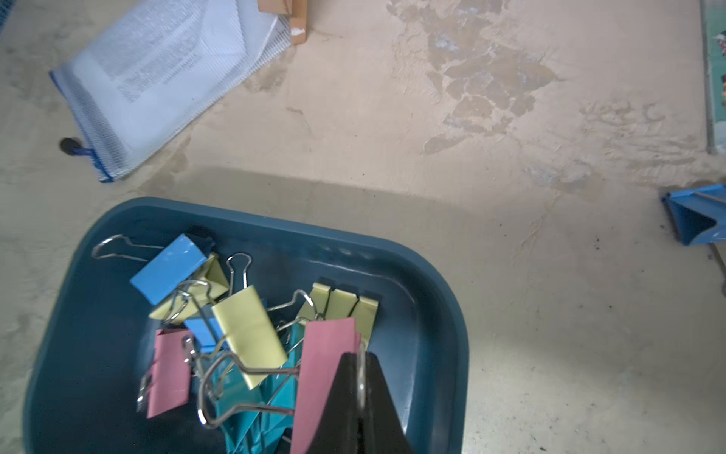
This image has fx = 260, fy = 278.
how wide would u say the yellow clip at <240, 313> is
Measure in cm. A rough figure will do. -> About 3 cm, judging by the image.
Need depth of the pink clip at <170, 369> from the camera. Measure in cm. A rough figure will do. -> Close to 19 cm.
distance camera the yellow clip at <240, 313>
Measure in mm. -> It's about 162 mm away.
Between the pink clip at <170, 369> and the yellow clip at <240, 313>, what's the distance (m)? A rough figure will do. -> Looks like 0.08 m.
